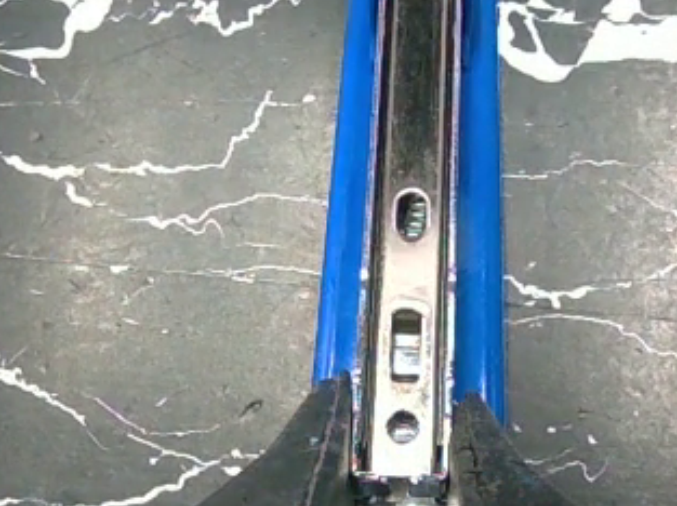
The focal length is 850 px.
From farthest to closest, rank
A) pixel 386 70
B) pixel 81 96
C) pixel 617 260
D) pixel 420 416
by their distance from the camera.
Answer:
pixel 81 96
pixel 617 260
pixel 386 70
pixel 420 416

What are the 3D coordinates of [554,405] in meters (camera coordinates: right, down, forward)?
(0.048, 0.034, 0.185)

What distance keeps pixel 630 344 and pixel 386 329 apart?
0.07 metres

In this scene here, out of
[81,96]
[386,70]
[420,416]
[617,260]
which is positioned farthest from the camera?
[81,96]

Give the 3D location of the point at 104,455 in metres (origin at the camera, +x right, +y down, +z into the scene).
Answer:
(-0.053, 0.046, 0.194)

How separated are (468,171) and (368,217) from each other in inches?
0.98

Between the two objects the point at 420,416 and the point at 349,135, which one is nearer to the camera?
the point at 420,416

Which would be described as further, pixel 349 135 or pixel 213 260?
pixel 213 260

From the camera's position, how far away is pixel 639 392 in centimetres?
18.3

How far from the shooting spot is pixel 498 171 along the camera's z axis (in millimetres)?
166

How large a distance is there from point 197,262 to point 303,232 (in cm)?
2.5

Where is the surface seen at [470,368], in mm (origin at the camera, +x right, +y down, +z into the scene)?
(23, 20, 144)

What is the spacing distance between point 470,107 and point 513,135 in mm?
32

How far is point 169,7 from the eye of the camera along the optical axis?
21.0 centimetres

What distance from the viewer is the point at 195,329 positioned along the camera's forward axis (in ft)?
0.65

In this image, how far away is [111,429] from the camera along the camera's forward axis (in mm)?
195

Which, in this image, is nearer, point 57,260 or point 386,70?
point 386,70

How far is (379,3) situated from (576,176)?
2.42 inches

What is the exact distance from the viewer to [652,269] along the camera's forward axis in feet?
0.61

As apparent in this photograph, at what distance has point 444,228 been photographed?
14.6 cm

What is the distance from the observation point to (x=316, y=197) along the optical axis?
198 millimetres

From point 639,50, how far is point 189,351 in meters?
0.12

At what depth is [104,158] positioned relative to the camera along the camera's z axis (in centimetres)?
20.6
